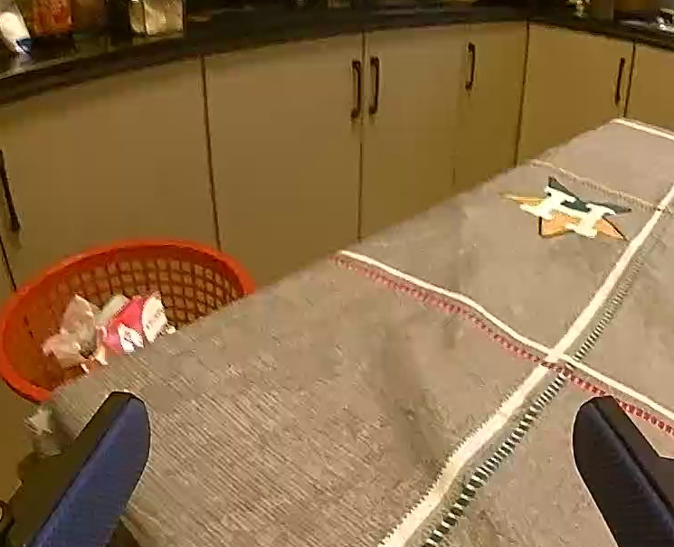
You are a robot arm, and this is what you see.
Seen from the camera, the spot at pixel column 561, row 186 lies at a depth of 43.3 centimetres.
The estimated depth of the spot at pixel column 593, row 468 from the camera is 9.8 centimetres.
Between the spot at pixel column 101, row 266 and the spot at pixel column 439, row 81, the greater distance from the camera belongs to the spot at pixel column 439, row 81.
Seen from the camera, the spot at pixel column 350, row 151 lies at a depth of 120.3 centimetres.
Relative to the camera, the spot at pixel column 660, row 240 sits at a depth of 35.6 centimetres.
The spot at pixel column 186, row 506 has a depth from the camera of 18.2 centimetres.
